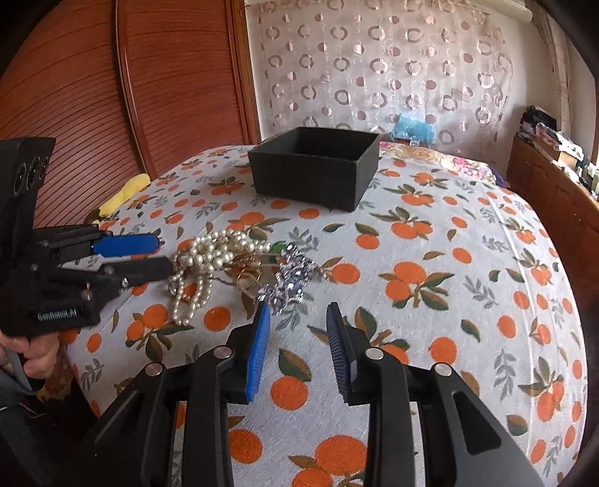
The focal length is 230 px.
Checking: how far is the surface at column 145, row 122 from the black box at column 315, row 172?
Approx. 89.1 cm.
Calculate the distance from the curtain at column 374, row 67 to the surface at column 434, row 186.
Approx. 187.7 cm.
Tell me the depth offset from the black box at column 315, row 172 to the surface at column 341, row 131.
Approx. 7.1 cm.
Which is closer to where the photo was taken from, the curtain at column 374, row 67 or the surface at column 434, row 186?
The surface at column 434, row 186.
Camera-to-surface at column 354, row 180 range?
Approx. 20.6 cm.
Tell me the distance between the surface at column 142, row 112 and the surface at column 354, row 180.
Approx. 93.6 cm.
